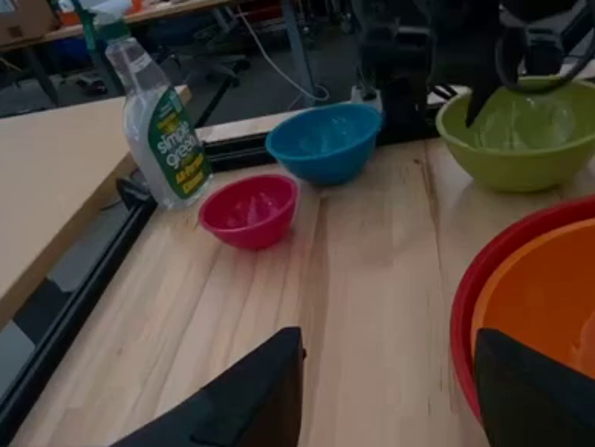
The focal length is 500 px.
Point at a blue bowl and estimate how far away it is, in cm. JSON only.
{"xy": [318, 158], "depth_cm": 59.6}
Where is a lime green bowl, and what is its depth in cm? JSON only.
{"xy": [563, 120], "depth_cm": 58.7}
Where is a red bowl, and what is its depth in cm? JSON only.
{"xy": [248, 210], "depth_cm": 60.4}
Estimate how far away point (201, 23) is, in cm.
333.0
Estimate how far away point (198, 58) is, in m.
3.571
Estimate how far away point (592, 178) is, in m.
0.559
